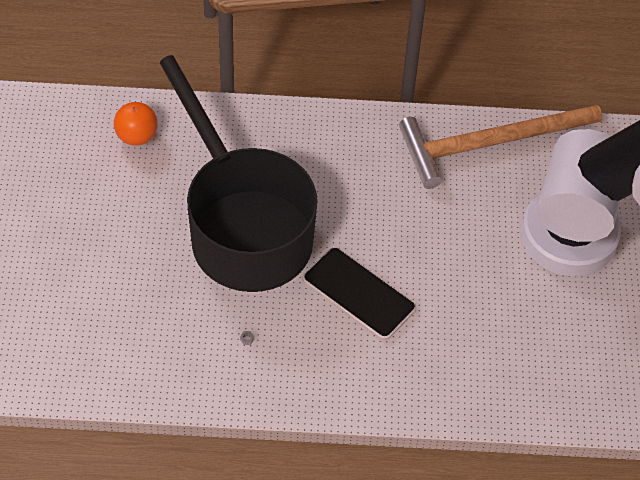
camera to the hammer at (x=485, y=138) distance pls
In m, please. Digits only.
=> 2.2
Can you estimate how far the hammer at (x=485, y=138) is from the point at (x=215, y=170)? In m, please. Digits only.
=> 0.4
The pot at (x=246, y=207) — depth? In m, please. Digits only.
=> 2.1
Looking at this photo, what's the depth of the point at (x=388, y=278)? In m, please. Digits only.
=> 2.1
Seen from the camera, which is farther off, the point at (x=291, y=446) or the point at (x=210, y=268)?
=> point at (x=291, y=446)
